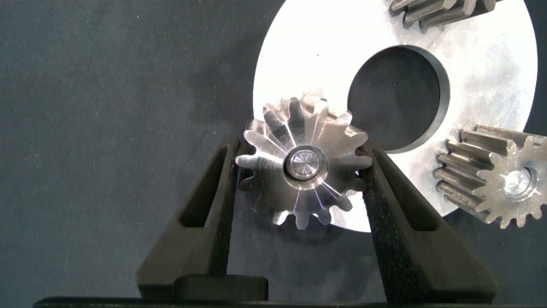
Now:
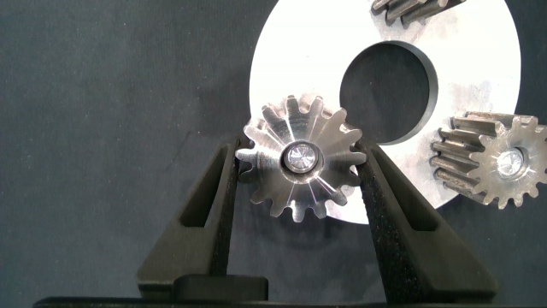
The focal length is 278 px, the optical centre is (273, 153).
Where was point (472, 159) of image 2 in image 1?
[479, 176]
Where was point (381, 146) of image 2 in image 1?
[386, 152]
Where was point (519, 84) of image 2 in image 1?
[532, 96]
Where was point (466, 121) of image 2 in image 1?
[475, 135]
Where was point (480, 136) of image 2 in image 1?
[491, 154]
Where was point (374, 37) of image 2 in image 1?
[389, 40]
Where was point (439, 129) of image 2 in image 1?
[446, 141]
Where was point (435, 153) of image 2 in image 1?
[439, 165]
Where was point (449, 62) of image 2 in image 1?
[461, 71]
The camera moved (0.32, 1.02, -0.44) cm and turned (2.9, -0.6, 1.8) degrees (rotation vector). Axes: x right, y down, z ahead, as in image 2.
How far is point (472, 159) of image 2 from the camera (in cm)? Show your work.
Same point in image 1: (479, 176)
Lens distortion: small
Without the rotation = (479, 176) rotated by (-2.9, 0.6, -1.8) degrees = (485, 184)
Shift in y = 184 − 159 = 25 px
Pixels from centre = 184 − 153 = 31 px
Depth = (focal length × move down − pixels from centre × move ahead) / shift = (278 × 1.02 − 31 × (-0.44)) / 25 = (283.56 − (-13.64)) / 25 = 297.2 / 25 = 11.9 cm
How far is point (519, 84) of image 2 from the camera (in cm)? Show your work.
Same point in image 1: (532, 96)
Lens distortion: small
Without the rotation = (532, 96) rotated by (-2.9, 0.6, -1.8) degrees = (533, 102)
Shift in y = 102 − 84 = 18 px
Pixels from centre = 102 − 153 = -51 px
Depth = (focal length × move down − pixels from centre × move ahead) / shift = (278 × 1.02 − (-51) × (-0.44)) / 18 = (283.56 − 22.44) / 18 = 261.12 / 18 = 14.5 cm
